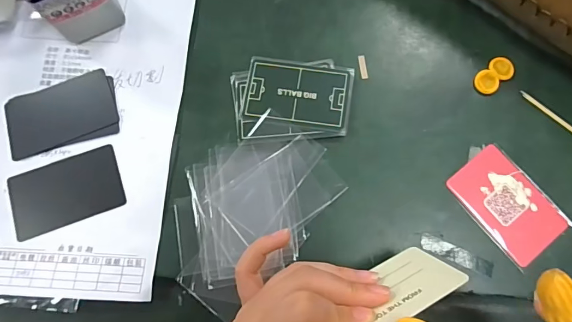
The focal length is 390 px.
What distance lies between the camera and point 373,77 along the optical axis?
1.083 ft

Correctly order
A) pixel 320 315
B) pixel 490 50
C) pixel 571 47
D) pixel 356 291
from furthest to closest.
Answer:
1. pixel 490 50
2. pixel 571 47
3. pixel 356 291
4. pixel 320 315

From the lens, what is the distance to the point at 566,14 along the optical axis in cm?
27.6

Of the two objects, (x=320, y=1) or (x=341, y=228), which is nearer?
(x=341, y=228)

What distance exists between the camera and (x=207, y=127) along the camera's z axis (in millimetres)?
331

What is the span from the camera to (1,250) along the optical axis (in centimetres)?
31.9

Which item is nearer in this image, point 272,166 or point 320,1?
point 272,166

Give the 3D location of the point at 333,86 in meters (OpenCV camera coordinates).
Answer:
(0.041, -0.062, 0.323)

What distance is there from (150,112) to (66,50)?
0.327ft

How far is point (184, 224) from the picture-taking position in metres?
0.310

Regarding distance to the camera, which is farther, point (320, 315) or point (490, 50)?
point (490, 50)

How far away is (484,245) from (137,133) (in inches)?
11.54

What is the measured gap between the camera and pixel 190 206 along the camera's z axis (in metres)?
0.314

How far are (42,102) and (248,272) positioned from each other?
24.0cm

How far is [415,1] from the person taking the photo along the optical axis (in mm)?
344

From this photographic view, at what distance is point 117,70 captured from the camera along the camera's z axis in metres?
0.353

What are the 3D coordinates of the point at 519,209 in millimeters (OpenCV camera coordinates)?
(185, 38, 290)

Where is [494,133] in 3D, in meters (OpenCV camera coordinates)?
(0.175, -0.023, 0.310)

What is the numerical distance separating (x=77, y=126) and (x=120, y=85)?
0.158 ft

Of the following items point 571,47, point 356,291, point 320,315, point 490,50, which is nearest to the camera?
point 320,315

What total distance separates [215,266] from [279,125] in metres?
0.120

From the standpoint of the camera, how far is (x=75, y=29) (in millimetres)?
356

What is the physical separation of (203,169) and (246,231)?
0.061 meters
